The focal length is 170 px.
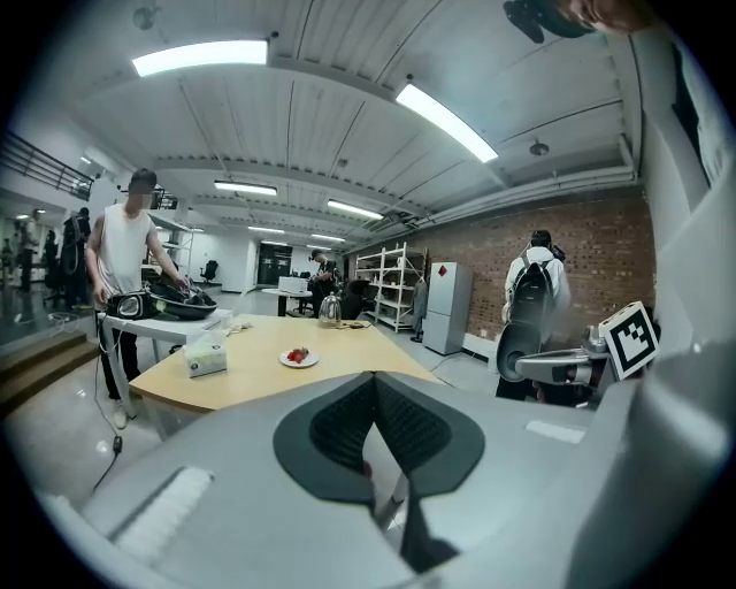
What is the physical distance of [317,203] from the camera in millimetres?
3858

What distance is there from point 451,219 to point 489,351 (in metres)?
2.49

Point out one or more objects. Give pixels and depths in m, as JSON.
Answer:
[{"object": "plate", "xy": [311, 362], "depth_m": 0.606}]

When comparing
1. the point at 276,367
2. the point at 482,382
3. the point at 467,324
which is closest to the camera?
the point at 276,367

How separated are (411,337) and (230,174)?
4500 mm

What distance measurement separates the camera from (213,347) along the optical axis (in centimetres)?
42.0

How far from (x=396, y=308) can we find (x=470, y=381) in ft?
9.84

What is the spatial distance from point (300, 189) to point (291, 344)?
11.696ft

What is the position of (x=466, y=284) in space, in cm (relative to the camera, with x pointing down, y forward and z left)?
(-8.2, 265.2, -157.8)

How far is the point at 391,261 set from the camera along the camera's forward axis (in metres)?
4.98

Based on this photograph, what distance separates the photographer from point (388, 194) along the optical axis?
320.1cm

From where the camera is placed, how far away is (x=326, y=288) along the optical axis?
275.9cm

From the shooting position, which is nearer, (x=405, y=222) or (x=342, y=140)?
(x=342, y=140)

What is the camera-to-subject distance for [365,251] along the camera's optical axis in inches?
236.27

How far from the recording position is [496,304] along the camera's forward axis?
7.843ft

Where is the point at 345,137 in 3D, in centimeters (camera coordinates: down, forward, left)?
(-192.6, 176.6, 31.7)

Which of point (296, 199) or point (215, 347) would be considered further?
point (296, 199)

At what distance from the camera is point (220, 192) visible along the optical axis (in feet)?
9.91
